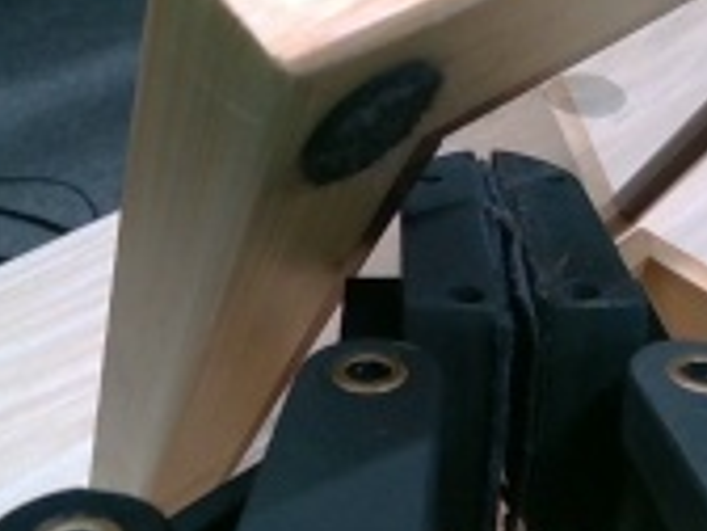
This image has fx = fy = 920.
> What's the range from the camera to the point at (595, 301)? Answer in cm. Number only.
7.9
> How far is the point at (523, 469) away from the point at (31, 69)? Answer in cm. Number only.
185.2
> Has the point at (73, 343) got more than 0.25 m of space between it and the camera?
yes
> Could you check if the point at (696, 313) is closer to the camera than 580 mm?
yes
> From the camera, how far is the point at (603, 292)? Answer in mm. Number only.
79
